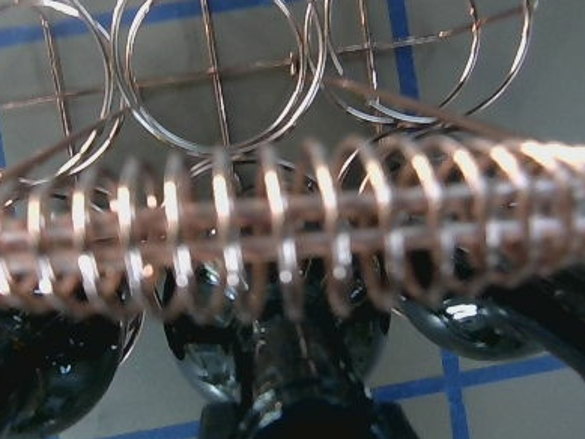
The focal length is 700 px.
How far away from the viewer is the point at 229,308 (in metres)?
0.210

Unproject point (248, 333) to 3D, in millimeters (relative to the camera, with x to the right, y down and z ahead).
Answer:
(-11, 29, 182)

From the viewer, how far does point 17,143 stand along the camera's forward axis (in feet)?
1.246

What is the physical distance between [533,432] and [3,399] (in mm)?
348

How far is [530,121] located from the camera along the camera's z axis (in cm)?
41.0

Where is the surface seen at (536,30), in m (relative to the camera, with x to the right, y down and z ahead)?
(0.140, -0.109, 0.403)

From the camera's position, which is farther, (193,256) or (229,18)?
(229,18)

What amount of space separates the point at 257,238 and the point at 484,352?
0.154 metres

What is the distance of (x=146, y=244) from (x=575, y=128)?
13.79 inches

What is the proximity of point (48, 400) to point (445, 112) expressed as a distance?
0.842 feet

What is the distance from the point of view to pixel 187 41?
1.251 feet

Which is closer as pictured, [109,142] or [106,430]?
[109,142]

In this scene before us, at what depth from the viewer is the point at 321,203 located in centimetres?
12.8

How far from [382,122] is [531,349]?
179mm

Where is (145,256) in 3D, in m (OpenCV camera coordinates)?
(-0.027, 0.007, 0.125)

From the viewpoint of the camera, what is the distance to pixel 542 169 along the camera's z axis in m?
0.138

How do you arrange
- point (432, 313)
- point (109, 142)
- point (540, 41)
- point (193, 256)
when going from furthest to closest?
1. point (540, 41)
2. point (109, 142)
3. point (432, 313)
4. point (193, 256)

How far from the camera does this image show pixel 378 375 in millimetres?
418

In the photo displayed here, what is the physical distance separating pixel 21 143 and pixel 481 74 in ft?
0.868

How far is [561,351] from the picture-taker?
182 millimetres

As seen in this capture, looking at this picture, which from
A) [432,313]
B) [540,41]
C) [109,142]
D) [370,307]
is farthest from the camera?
[540,41]

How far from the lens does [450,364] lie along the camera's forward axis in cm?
42.3

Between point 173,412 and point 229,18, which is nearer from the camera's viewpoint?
point 229,18
